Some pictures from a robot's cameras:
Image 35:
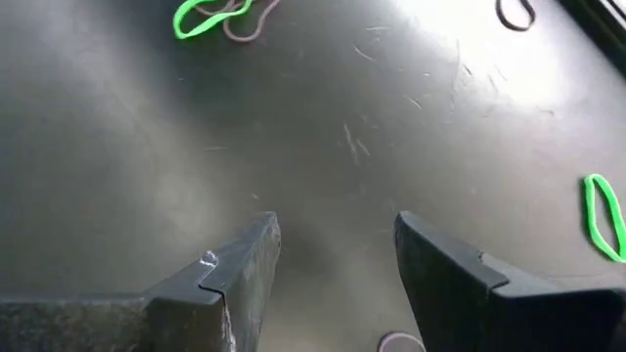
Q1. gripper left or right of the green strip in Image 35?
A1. left

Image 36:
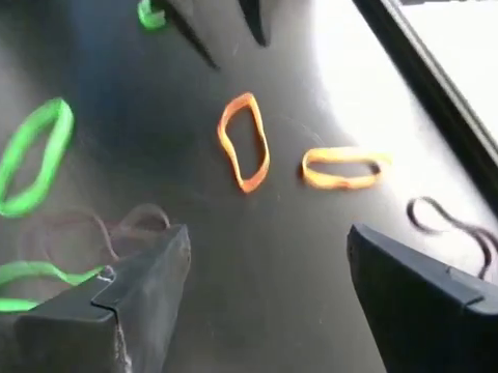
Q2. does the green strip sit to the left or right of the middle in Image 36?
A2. left

